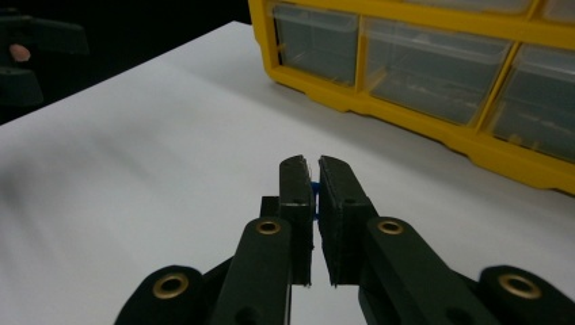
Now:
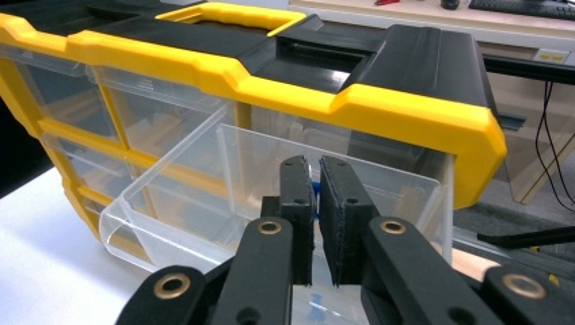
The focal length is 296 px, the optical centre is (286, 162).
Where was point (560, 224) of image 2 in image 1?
out of view
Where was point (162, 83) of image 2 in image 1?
out of view
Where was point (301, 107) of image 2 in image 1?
out of view
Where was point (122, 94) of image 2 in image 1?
out of view
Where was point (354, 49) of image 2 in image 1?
out of view
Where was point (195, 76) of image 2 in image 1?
out of view
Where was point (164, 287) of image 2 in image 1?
on the gripper
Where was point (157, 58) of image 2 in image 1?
out of view
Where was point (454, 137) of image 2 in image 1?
out of view
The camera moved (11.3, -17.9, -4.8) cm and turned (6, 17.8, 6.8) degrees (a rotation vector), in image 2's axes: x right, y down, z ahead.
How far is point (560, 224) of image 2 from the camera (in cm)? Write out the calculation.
Same point in image 1: out of view, so can't triangulate
Estimated depth ≈ 126.0 cm
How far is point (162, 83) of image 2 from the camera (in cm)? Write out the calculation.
Same point in image 1: out of view, so can't triangulate
Estimated depth ≈ 18.3 cm
